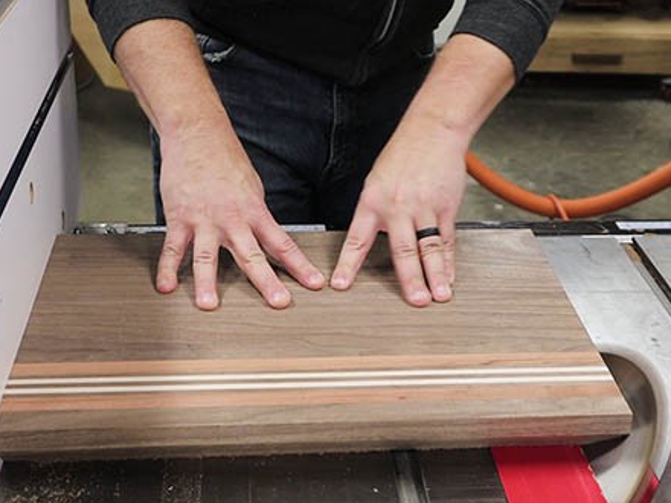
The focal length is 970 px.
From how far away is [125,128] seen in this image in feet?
10.6

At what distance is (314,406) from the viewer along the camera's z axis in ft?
2.34

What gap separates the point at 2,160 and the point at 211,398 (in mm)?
241

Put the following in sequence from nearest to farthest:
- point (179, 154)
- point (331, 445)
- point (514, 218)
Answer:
point (331, 445), point (179, 154), point (514, 218)

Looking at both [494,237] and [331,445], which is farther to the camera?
[494,237]

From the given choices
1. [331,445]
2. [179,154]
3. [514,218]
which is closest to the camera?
[331,445]

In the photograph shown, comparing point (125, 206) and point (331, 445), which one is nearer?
point (331, 445)

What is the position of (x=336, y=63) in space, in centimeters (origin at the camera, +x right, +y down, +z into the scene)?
(0, -21, 107)

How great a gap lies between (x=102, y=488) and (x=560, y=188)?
231 centimetres

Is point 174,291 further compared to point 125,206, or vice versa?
point 125,206

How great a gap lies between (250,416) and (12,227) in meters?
0.25

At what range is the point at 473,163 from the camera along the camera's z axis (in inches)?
82.1

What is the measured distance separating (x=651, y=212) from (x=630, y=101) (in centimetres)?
84

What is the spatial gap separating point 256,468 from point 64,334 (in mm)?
193

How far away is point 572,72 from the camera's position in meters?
3.44

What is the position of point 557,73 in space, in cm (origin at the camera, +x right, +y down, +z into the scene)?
(82, -66, 358)

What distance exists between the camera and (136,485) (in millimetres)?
710

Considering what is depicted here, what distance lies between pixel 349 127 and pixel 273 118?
0.09 meters

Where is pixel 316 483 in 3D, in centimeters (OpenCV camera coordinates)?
(-1, 17, 72)

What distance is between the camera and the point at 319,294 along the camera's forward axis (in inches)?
33.3

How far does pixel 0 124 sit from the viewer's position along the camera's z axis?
0.74 meters

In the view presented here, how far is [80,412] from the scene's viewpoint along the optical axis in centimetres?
70

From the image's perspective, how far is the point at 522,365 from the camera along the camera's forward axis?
77 cm
